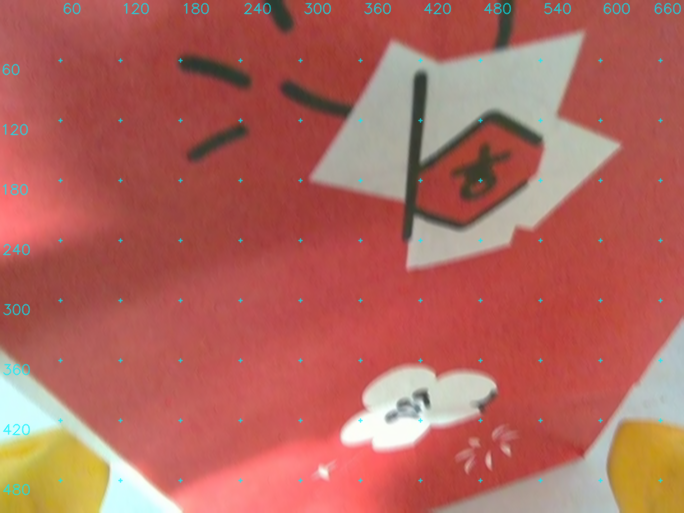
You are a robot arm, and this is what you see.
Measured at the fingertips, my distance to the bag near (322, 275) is 4.5 cm.
